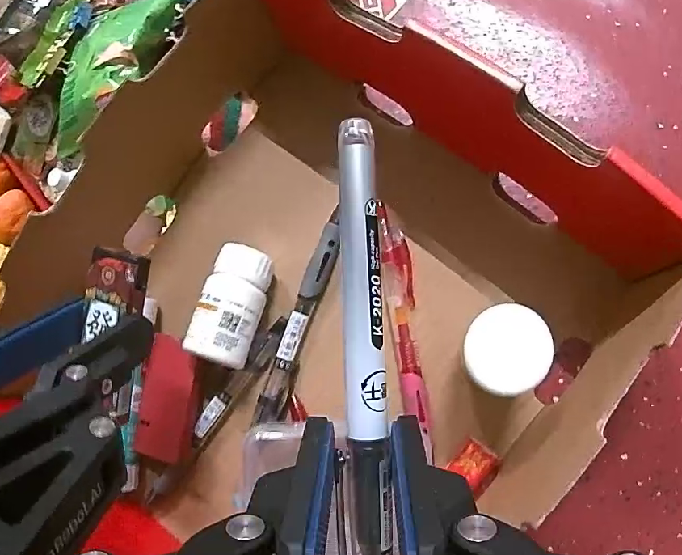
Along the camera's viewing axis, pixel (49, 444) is 9.9 centimetres out.
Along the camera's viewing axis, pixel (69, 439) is 10.3 centimetres out.
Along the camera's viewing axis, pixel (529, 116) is 17.9 centimetres out.
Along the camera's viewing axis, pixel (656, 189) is 15.2 centimetres out.
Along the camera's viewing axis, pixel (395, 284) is 24.9 centimetres out.
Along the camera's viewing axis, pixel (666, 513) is 20.7 centimetres out.
